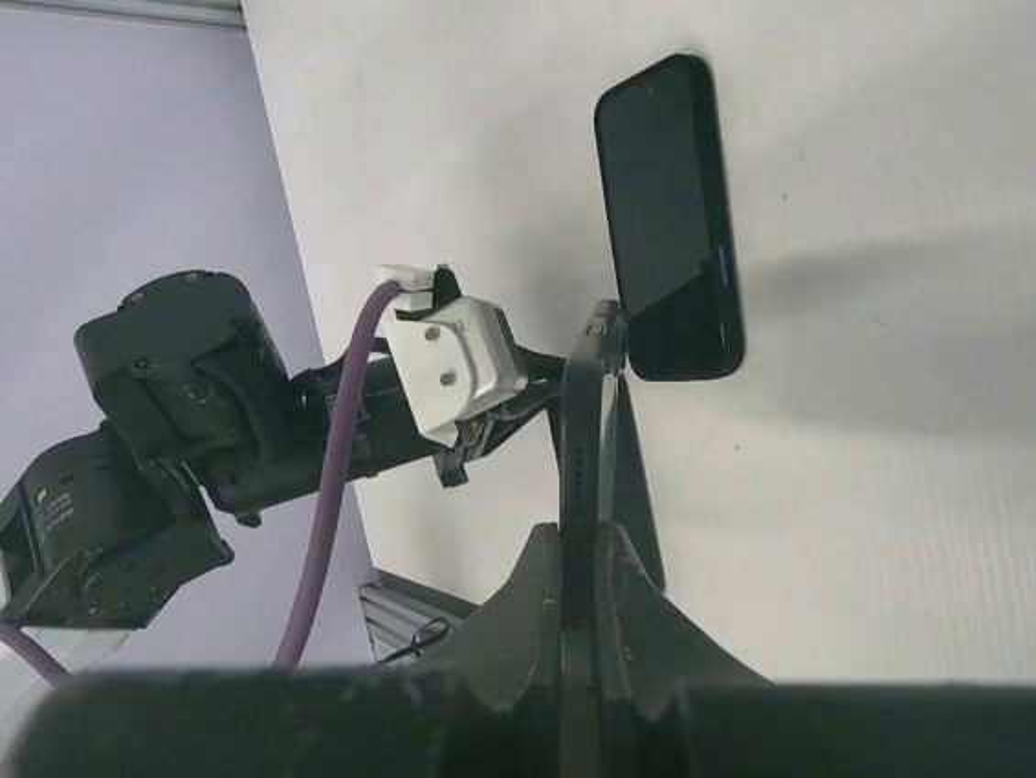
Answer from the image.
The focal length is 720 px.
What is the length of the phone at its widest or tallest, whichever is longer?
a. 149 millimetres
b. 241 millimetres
a.
